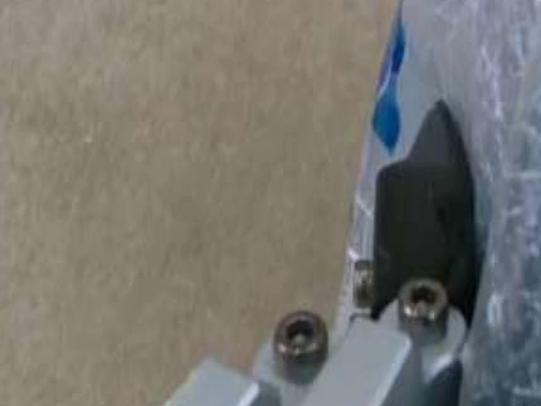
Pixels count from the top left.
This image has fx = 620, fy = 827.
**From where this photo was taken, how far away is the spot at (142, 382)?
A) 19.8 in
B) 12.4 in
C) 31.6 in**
A)

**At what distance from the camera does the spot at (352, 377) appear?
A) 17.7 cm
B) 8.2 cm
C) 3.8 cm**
B)

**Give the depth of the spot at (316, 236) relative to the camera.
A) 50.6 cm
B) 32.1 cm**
A)

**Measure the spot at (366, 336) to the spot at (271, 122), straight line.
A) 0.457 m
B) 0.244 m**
A)

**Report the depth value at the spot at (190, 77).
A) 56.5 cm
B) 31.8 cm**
A)

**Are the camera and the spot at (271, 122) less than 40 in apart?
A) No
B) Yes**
B)

